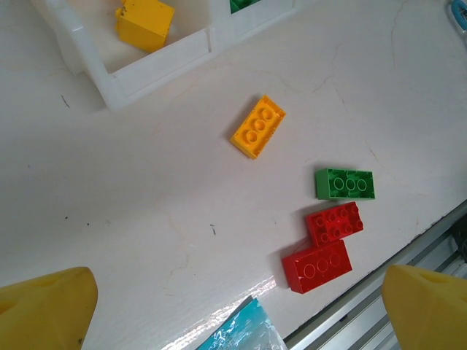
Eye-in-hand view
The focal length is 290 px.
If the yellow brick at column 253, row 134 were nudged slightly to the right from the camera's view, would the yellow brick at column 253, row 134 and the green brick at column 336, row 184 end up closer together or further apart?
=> closer together
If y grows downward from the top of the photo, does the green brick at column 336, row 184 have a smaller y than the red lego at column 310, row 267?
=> yes
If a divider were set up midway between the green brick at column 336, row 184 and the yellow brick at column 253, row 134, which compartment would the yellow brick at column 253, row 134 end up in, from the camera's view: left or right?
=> left
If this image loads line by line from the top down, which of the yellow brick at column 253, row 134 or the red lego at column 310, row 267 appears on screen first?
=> the yellow brick
